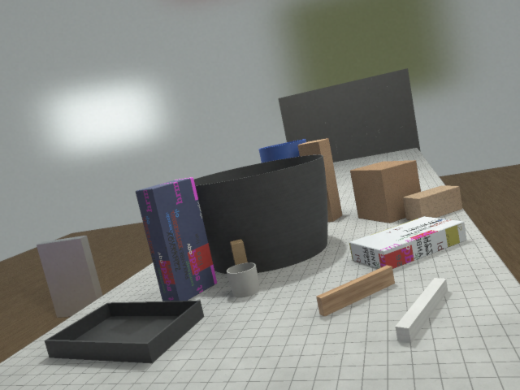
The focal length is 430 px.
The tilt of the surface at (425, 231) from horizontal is 2°.
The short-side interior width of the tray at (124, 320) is 8.8cm.
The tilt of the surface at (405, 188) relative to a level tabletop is 90°.
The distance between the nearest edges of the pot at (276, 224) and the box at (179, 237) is 1.5cm.
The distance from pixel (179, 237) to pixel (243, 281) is 10.0cm.
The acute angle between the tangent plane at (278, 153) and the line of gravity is 0°.
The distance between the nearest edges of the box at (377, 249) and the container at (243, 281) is 12.8cm.
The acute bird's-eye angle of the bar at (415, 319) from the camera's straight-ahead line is 40°.
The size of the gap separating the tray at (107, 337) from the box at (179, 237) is 3.2cm.
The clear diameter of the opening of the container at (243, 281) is 3.4cm.
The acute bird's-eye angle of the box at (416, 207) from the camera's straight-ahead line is 70°.
